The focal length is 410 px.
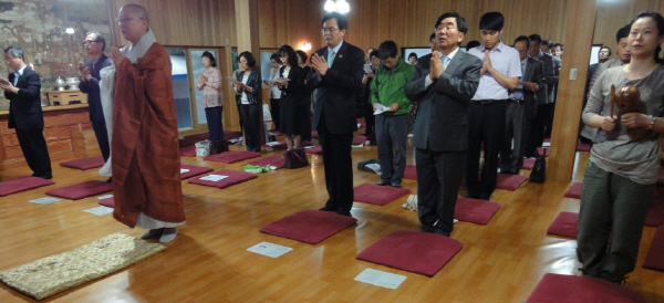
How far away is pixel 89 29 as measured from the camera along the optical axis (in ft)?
20.5

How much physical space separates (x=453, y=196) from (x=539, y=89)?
8.60 ft

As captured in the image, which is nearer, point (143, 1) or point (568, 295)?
point (568, 295)

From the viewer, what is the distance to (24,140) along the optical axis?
4676 mm

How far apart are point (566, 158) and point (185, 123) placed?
6.89 meters

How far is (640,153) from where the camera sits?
187 centimetres

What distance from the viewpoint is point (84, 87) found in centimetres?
427

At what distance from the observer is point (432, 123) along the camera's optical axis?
2.62 metres

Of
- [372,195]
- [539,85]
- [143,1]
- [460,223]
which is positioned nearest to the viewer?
[460,223]

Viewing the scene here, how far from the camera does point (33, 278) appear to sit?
237 centimetres

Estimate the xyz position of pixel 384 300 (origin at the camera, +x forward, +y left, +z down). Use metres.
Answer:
(2.12, -0.27, 0.76)

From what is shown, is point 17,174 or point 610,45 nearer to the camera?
point 17,174

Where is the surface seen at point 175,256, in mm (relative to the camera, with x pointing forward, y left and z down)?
(2705, 1029, 687)

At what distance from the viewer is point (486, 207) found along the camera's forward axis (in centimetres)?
346

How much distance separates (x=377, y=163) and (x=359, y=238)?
210cm

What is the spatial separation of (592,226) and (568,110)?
8.64 ft

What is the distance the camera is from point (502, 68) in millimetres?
3461

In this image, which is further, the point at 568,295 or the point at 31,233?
the point at 31,233

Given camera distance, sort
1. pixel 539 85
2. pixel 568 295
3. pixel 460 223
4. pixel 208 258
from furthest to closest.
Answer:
1. pixel 539 85
2. pixel 460 223
3. pixel 208 258
4. pixel 568 295

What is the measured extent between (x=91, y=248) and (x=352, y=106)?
206cm

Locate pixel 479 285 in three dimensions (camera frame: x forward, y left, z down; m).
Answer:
(2.25, -0.81, 0.73)

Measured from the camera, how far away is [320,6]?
34.6 ft

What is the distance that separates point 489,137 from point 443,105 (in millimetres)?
1162
